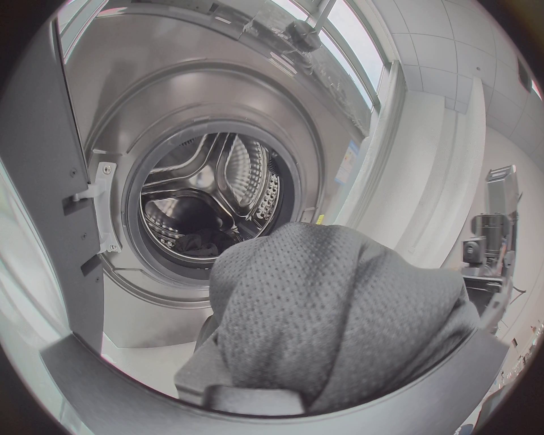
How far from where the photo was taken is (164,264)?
0.223m

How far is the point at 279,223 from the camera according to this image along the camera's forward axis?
352 millimetres

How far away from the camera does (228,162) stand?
0.463 m

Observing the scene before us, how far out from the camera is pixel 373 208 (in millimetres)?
1950

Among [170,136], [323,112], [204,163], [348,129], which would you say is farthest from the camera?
[204,163]

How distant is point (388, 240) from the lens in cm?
179.3

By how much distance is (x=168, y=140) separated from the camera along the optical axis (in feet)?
0.449

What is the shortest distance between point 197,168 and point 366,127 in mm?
488

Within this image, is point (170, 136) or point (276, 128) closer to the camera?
point (170, 136)

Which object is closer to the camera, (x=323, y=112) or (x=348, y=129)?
(x=323, y=112)

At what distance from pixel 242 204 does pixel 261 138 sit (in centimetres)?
40.2

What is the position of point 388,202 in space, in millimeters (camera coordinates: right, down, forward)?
(1685, -209, 1794)

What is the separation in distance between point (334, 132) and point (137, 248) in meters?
0.405

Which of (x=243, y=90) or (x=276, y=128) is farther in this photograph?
(x=276, y=128)

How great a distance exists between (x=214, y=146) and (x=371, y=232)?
7.693 feet

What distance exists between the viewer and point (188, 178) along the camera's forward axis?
414mm

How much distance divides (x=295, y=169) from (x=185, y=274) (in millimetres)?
296

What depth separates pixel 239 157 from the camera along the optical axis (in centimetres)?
49.0

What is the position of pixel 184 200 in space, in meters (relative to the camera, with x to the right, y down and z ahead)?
(-0.287, -0.053, 0.440)

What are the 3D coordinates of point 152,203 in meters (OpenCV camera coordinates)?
(-0.381, -0.043, 0.389)

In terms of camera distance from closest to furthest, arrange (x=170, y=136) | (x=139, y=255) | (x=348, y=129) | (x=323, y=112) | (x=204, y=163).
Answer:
(x=170, y=136), (x=139, y=255), (x=323, y=112), (x=348, y=129), (x=204, y=163)

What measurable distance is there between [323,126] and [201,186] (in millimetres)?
392

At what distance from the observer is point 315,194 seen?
1.085 ft
